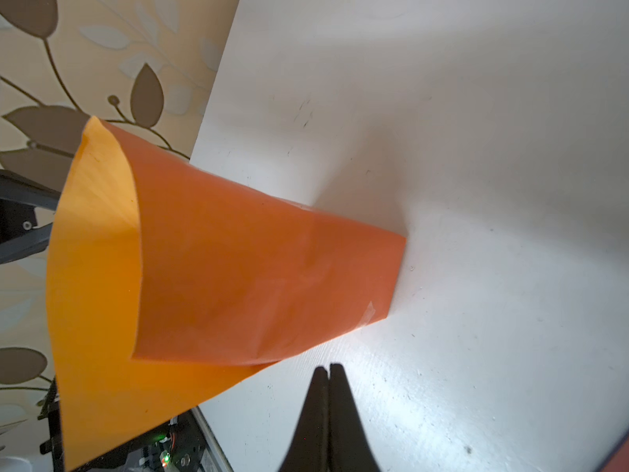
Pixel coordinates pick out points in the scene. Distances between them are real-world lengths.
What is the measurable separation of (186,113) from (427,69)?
549mm

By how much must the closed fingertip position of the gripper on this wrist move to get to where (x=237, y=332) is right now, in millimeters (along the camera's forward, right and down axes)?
(21, -37, -10)

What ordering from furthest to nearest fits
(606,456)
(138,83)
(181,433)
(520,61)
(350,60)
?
(138,83)
(181,433)
(350,60)
(520,61)
(606,456)

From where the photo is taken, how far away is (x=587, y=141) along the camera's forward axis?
17.2cm

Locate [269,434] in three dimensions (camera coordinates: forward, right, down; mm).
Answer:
(324, -53, 221)

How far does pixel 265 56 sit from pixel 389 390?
0.488 meters

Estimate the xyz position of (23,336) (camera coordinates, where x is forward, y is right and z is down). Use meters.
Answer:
(0.552, -0.569, 0.183)

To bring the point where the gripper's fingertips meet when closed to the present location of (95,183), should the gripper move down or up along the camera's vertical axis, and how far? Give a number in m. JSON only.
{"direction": "up", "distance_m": 0.079}

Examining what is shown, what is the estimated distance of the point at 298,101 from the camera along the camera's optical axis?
37.4cm

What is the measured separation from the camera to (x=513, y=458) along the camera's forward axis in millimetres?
178

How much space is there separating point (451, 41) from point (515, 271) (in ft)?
0.684

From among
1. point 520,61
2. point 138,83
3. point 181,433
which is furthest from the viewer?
point 138,83

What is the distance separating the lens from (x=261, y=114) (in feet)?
1.404

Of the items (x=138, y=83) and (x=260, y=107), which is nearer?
(x=260, y=107)

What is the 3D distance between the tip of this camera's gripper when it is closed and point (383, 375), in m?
0.175

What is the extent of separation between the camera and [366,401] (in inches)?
9.89

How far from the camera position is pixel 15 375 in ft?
1.856

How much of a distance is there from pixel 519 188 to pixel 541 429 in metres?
0.156

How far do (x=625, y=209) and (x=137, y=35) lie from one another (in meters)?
0.725

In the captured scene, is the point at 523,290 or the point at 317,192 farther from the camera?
the point at 317,192

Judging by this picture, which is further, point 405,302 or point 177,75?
point 177,75

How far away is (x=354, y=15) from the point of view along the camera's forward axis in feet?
1.082

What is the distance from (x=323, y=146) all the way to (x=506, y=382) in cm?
28.1

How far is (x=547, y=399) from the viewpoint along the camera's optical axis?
0.170 m

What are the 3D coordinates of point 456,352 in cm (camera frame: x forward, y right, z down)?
(20.8, 11.4, 8.7)

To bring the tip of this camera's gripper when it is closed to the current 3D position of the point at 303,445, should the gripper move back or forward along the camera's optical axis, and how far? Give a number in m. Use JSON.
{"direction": "back", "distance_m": 0.033}

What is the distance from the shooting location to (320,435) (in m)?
0.066
